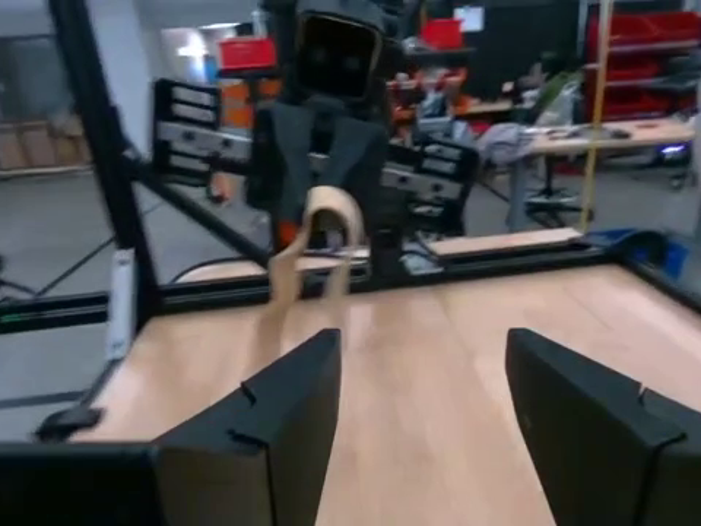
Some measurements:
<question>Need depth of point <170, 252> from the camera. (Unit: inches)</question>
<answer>123.9 in or so.</answer>
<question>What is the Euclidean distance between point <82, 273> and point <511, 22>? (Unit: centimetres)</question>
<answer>That's roughly 382.0 cm.</answer>
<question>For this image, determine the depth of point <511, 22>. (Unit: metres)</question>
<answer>The depth is 3.915 m.</answer>
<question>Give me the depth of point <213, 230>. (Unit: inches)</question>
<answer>It's about 26.2 in away.</answer>
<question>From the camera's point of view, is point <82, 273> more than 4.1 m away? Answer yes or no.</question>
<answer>No.</answer>
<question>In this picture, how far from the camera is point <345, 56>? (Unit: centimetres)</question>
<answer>Estimated at 26.3 cm.</answer>
